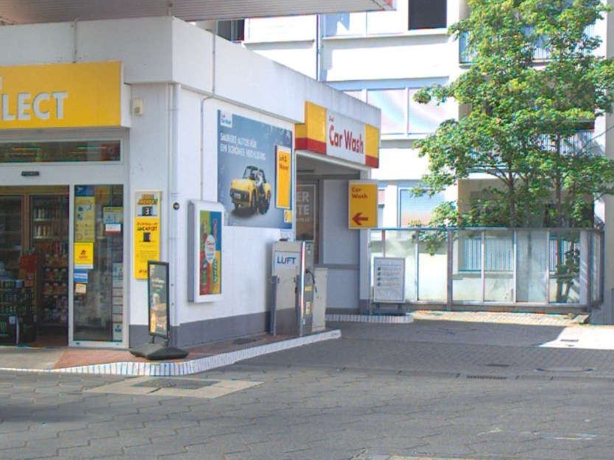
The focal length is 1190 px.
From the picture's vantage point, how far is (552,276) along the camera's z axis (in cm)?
3202

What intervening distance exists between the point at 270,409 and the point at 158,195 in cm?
502

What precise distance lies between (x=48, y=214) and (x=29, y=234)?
49cm

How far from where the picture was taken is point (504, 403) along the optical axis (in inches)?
464

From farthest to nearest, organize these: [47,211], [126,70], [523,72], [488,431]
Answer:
1. [523,72]
2. [47,211]
3. [126,70]
4. [488,431]

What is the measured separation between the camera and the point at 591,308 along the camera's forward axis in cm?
2889

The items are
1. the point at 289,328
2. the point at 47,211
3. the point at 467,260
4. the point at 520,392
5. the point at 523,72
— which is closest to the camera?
the point at 520,392

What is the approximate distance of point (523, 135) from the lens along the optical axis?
29.2 meters

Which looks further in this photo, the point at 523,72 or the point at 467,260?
the point at 467,260

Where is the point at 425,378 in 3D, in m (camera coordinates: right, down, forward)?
(1.42, 1.71, 14.22)

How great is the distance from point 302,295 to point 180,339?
3.68 meters

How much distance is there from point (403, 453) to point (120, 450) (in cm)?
220

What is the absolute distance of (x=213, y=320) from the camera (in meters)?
17.2

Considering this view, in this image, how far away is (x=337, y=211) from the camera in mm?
25469

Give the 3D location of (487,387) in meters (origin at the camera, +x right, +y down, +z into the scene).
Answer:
(2.01, 1.67, 13.11)

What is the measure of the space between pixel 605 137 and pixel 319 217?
9993 millimetres

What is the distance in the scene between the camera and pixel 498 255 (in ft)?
97.3

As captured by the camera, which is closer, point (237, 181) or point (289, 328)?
point (237, 181)

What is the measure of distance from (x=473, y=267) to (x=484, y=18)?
6.72 m

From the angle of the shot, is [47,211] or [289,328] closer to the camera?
[289,328]

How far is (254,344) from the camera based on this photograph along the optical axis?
16.9 metres

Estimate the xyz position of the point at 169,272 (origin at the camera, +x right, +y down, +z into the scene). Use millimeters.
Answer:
(-1774, 527, 15392)

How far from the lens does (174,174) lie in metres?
15.8
